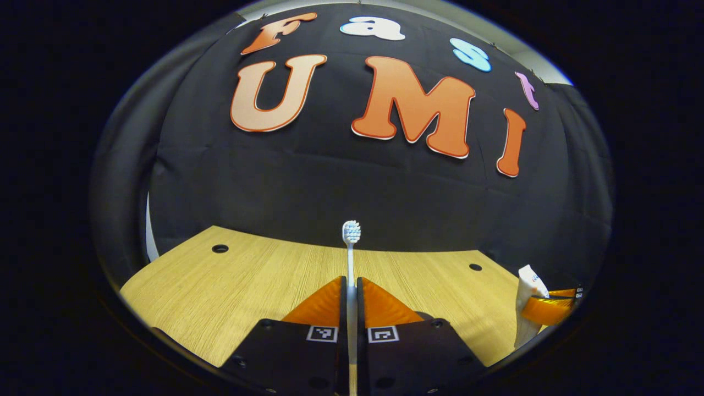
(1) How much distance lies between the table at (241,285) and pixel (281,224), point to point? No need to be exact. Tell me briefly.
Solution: Looks like 276 mm.
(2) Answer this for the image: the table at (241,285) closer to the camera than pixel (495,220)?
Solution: yes
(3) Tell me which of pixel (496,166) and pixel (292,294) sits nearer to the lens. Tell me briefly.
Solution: That's pixel (292,294).
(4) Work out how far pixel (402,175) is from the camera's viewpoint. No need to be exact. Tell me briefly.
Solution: Looks like 489 mm.
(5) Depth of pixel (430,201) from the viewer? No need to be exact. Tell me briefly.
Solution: I'd estimate 523 mm.
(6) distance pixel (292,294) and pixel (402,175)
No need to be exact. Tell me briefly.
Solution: That's roughly 451 mm.
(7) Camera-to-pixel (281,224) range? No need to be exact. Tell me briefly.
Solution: Depth: 537 mm.
